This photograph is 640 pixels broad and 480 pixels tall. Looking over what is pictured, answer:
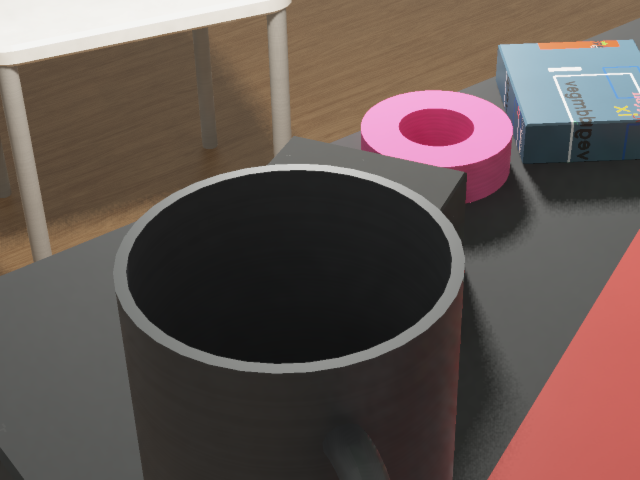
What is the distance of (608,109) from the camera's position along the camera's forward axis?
52.9cm

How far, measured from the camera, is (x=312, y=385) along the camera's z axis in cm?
25.8

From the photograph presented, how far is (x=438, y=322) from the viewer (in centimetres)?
27.0

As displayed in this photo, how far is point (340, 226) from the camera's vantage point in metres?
0.328

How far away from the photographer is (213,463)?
277 mm

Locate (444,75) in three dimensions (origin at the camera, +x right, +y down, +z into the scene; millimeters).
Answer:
(249, -328, 2464)

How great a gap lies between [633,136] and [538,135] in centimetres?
4.1

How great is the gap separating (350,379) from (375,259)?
0.073 m

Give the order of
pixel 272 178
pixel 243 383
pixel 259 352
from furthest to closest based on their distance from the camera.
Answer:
pixel 259 352
pixel 272 178
pixel 243 383

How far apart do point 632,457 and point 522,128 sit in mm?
182

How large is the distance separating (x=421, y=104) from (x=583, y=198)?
0.269ft

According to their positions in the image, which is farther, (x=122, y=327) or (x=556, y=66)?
(x=556, y=66)

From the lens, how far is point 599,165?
530 millimetres

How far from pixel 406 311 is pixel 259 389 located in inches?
3.14

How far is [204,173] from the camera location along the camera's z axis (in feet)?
7.171

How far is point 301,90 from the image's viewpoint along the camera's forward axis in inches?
95.53

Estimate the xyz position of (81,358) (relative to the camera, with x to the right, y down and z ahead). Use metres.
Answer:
(-0.084, 0.042, 0.435)

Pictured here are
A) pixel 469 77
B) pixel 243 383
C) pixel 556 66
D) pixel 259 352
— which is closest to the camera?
pixel 243 383

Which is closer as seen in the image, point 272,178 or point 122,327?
point 122,327

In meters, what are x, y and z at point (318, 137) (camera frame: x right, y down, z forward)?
(-0.003, -0.189, 2.278)

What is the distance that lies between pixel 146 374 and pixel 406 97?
29.3 cm

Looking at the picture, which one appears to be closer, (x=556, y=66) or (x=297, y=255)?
(x=297, y=255)

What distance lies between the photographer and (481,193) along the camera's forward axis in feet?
1.672
